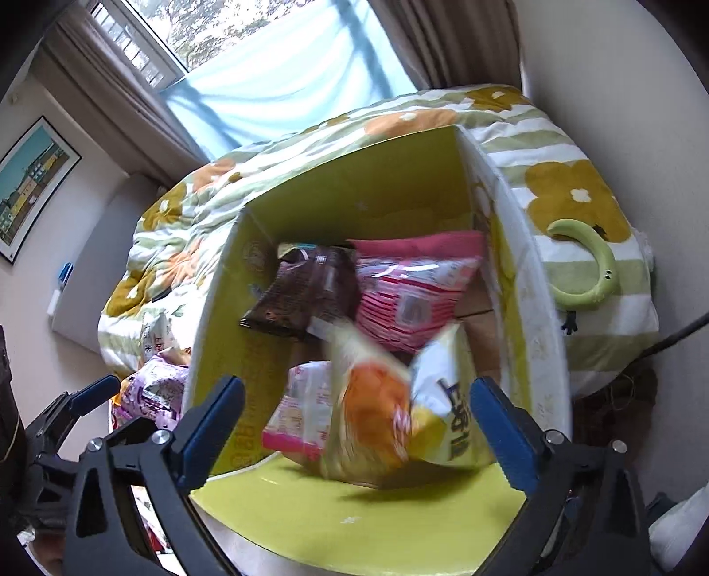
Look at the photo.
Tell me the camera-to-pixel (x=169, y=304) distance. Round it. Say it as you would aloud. Thirty-four inches.
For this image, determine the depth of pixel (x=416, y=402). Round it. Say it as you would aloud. Six inches.
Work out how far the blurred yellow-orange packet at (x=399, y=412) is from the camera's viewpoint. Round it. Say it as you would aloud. Six inches.
